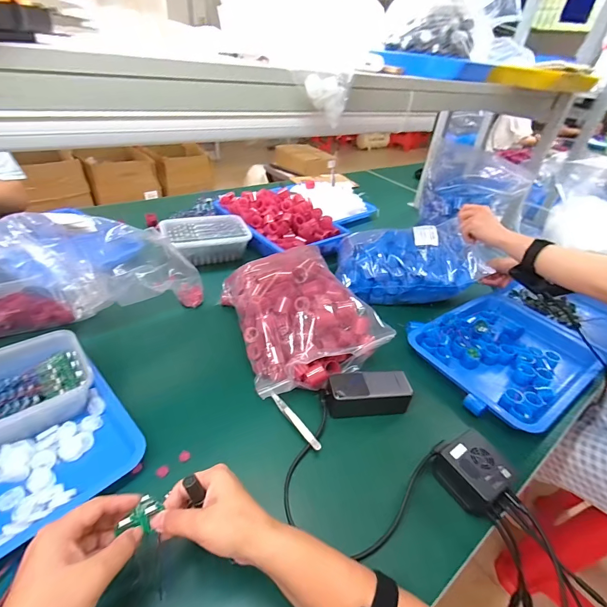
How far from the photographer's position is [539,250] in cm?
63.1

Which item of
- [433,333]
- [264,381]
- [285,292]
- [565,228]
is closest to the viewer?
[264,381]

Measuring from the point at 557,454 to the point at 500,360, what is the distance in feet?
1.176

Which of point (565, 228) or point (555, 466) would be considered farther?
point (565, 228)

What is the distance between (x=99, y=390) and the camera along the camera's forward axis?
1.681ft

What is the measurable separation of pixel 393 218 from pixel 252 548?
133.7cm

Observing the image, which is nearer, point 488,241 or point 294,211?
point 488,241

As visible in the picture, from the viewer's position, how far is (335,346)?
57.3 cm

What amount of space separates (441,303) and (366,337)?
1.072ft

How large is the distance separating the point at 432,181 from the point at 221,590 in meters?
1.015

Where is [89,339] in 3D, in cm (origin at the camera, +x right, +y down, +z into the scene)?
(-42.7, 7.1, 68.0)

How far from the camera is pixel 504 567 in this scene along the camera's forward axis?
1019mm

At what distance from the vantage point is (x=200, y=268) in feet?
2.860

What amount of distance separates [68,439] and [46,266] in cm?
36.6

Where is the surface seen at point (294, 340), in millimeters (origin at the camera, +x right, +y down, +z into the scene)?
(-14, 61, 563)

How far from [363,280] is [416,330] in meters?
0.166

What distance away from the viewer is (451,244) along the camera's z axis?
2.570ft

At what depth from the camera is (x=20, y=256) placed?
64.4 cm

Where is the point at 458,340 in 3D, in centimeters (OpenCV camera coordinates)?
(31.3, 7.4, 68.8)

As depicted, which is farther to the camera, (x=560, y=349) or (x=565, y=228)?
(x=565, y=228)

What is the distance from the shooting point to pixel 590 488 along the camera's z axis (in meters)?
0.770

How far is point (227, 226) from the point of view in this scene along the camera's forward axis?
912 millimetres

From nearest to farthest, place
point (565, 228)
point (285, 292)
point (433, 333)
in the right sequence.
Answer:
point (285, 292)
point (433, 333)
point (565, 228)
